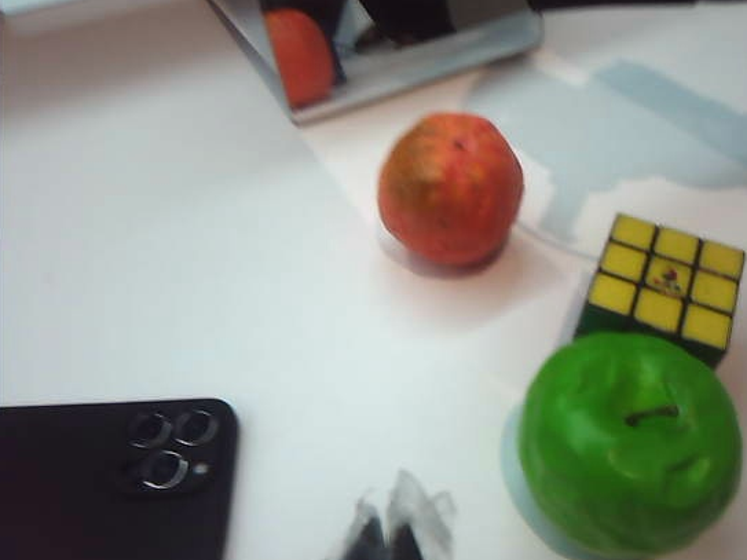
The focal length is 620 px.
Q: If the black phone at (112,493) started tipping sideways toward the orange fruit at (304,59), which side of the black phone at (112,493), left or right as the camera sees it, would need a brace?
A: right
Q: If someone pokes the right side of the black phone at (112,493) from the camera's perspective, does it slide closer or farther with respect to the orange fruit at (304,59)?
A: farther
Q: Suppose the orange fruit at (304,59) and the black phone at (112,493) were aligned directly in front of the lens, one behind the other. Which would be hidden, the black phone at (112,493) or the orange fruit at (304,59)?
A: the orange fruit
